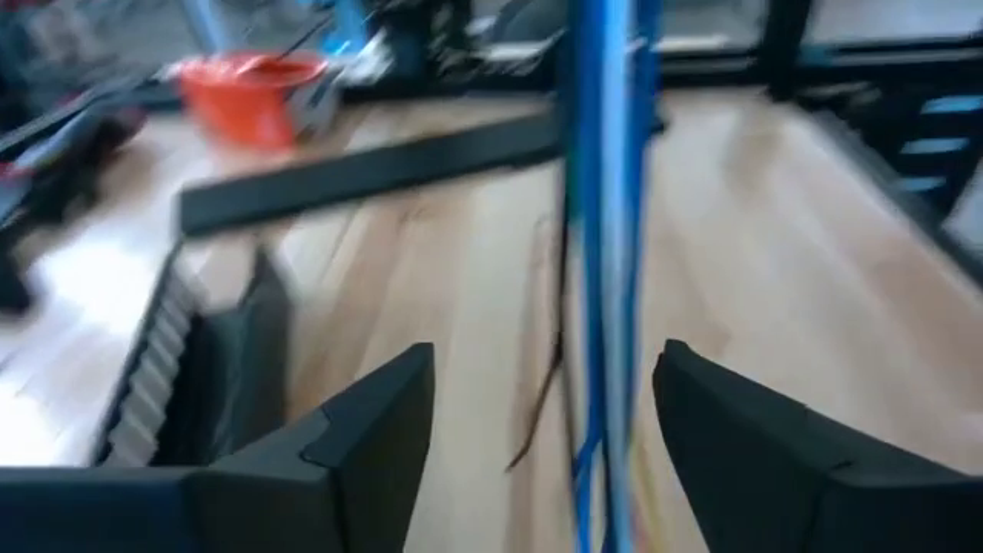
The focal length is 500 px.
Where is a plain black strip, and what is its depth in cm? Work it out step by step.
Position in the image: (257, 198)
Edge pixels: (178, 216), (558, 133)
Apparent span = sqrt((558 - 178)**2 + (216 - 133)**2) = 389 px
Real span ~ 29.3 cm
Distance from the camera = focal length * real span / apparent span = 500 * 29.3 / 389 = 37.7 cm
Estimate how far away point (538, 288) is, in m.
0.284
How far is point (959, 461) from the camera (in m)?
0.190
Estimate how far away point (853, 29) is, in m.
0.516
